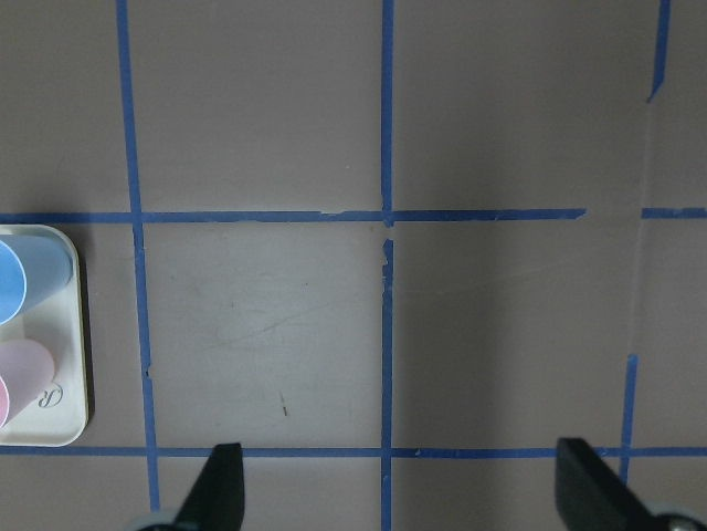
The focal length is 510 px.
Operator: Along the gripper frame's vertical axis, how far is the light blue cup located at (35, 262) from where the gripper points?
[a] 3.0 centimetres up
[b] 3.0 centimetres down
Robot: a
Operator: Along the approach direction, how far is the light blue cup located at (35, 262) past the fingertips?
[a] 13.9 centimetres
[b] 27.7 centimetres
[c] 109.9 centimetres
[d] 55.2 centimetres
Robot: b
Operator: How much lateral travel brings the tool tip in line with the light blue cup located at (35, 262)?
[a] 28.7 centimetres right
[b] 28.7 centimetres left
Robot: b
